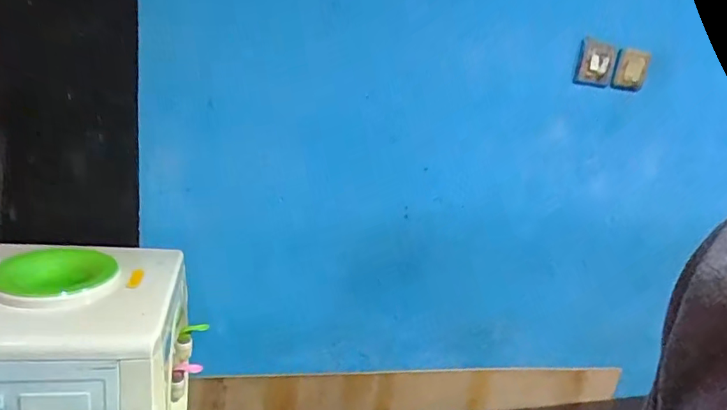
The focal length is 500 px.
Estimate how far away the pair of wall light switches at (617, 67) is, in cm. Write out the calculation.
Edge pixels: (577, 60), (646, 77)
Physical size ≈ 14.7 cm
Apparent size = √((646 − 577)² + (77 − 60)²) = 71 px
Depth = focal length × physical size / apparent size = 500 × 14.7 / 71 = 103.5 cm
